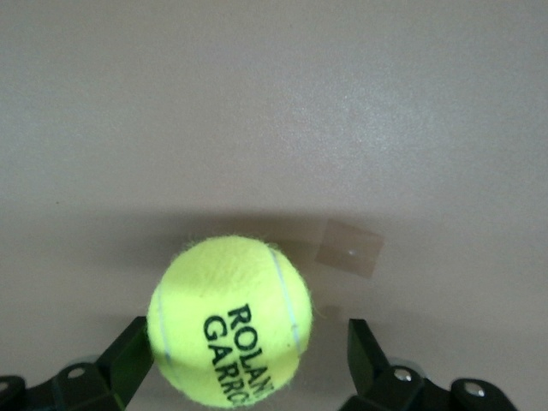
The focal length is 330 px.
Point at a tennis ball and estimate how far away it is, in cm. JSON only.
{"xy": [229, 318], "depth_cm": 11.3}
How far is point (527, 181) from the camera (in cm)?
15.6
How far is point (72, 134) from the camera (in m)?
0.177
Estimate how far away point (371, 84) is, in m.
0.161
